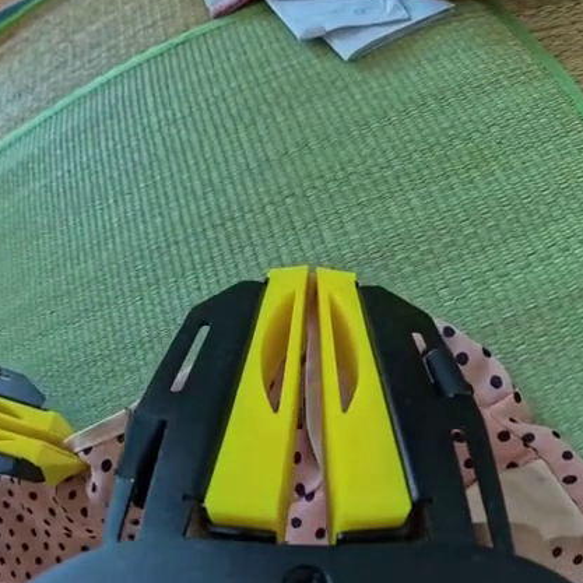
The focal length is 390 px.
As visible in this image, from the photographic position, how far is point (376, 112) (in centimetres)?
38.2

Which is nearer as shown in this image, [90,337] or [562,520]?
[562,520]

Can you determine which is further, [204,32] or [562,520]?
[204,32]

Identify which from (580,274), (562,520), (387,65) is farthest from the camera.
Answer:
(387,65)

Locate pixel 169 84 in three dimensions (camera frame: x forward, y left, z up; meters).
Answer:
(0.462, 0.162, 0.269)

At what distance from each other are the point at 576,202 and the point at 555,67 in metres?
0.17

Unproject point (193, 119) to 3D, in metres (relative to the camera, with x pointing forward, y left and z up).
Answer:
(0.439, 0.119, 0.205)

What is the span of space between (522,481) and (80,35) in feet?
2.81

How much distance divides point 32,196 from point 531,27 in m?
0.69

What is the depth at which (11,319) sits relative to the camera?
0.45 metres

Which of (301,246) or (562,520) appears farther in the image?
(301,246)

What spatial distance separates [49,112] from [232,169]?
1.196 ft

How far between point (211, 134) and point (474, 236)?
0.999ft

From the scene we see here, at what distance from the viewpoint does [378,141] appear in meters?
0.38

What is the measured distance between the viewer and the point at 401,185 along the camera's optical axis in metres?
0.36

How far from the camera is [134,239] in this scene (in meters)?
0.42

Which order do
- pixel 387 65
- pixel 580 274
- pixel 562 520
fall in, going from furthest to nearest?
pixel 387 65, pixel 580 274, pixel 562 520

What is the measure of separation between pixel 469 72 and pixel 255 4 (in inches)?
12.05

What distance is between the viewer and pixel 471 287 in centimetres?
32.4

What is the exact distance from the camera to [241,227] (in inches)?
15.47

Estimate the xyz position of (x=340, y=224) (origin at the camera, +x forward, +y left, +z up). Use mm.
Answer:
(367, -46, 64)

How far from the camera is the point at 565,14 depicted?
348 mm

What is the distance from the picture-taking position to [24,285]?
45.4cm
